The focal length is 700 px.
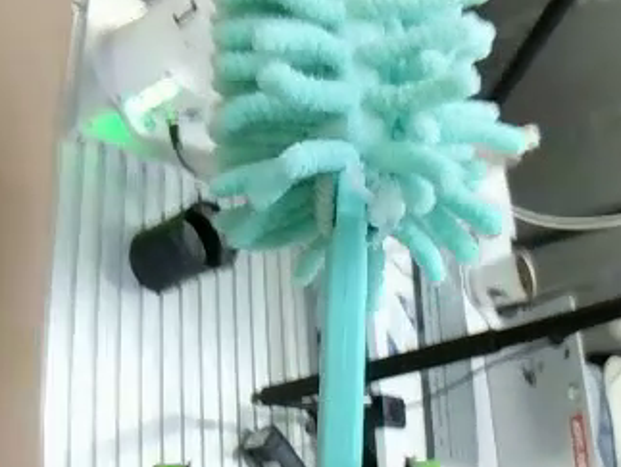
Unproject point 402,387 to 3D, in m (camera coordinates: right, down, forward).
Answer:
(0.129, 0.209, 0.938)

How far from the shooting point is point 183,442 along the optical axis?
2.476ft

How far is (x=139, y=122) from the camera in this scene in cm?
82.2

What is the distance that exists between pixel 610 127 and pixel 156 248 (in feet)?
7.556

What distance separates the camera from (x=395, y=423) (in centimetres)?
88.5

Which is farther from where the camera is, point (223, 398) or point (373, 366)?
point (223, 398)

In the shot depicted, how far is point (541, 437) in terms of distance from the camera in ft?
3.307

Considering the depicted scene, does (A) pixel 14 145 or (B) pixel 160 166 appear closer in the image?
(A) pixel 14 145

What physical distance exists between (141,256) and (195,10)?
0.922 feet

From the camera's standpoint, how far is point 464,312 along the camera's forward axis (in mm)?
1134

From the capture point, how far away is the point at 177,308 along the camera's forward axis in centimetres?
81.4

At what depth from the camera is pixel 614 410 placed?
5.352 ft

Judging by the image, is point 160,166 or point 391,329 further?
point 391,329

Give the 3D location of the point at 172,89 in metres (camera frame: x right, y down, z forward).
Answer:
(-0.160, -0.171, 0.798)

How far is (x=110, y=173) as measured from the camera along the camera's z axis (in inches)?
31.45

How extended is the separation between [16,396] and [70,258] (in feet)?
0.870

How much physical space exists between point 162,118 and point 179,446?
1.283ft

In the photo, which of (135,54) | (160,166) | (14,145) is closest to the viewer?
(14,145)

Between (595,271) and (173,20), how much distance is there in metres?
2.272

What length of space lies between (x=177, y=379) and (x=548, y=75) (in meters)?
2.438

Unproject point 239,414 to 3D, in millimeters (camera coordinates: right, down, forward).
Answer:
(-87, 222, 837)

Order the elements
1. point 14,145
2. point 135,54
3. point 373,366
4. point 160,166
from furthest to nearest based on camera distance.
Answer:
point 160,166 → point 135,54 → point 373,366 → point 14,145

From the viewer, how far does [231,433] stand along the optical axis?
81.9 centimetres
